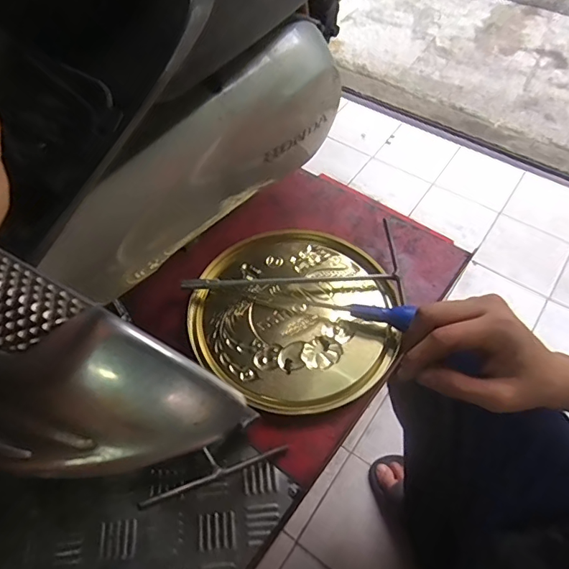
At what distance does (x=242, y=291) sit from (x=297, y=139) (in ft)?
0.828

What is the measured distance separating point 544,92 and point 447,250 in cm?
131.6

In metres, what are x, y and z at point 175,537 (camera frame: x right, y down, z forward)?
(-0.106, 0.245, 0.452)

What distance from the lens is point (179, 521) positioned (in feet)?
1.507

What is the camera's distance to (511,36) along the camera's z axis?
1.854m

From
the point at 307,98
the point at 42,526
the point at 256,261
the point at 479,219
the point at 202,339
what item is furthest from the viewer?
the point at 479,219

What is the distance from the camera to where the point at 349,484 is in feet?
2.934

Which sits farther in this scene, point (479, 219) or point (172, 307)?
point (479, 219)

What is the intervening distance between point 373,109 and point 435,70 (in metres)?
0.354

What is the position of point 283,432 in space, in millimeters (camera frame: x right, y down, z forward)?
(-2, 160, 513)

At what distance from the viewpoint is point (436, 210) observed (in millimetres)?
1284

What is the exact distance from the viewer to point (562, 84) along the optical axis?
1.659 metres

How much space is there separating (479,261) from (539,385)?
35.79 inches

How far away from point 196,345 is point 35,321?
0.468 metres

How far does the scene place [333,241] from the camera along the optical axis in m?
0.653

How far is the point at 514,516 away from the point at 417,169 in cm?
103.0

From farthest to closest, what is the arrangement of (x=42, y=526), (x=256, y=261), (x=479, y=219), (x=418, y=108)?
(x=418, y=108) → (x=479, y=219) → (x=256, y=261) → (x=42, y=526)

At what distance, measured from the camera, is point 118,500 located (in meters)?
0.466

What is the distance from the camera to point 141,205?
0.394m

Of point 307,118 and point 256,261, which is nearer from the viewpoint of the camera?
point 307,118

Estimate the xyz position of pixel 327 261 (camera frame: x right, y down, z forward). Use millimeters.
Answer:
(57, -31, 639)

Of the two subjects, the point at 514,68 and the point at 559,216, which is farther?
the point at 514,68

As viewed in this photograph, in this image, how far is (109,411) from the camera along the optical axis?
10.2 cm
